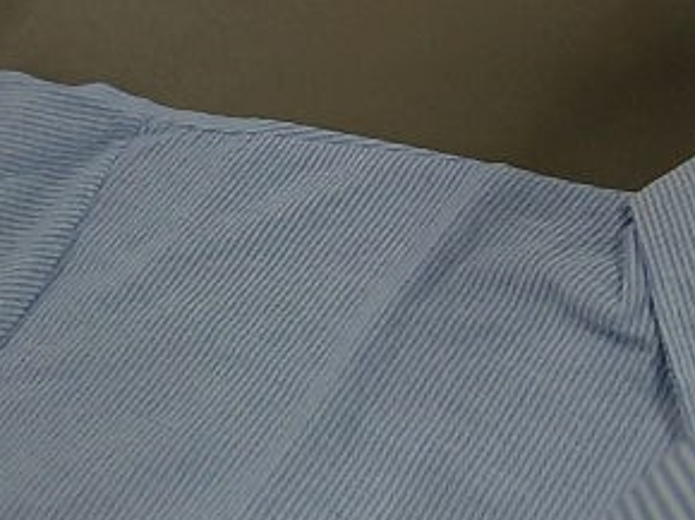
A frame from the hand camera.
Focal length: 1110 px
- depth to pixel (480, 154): 14.7 in.
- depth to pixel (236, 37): 16.5 in.
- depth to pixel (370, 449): 12.9 in.
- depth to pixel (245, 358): 13.9 in.
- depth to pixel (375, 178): 14.7 in.
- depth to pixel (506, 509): 12.2 in.
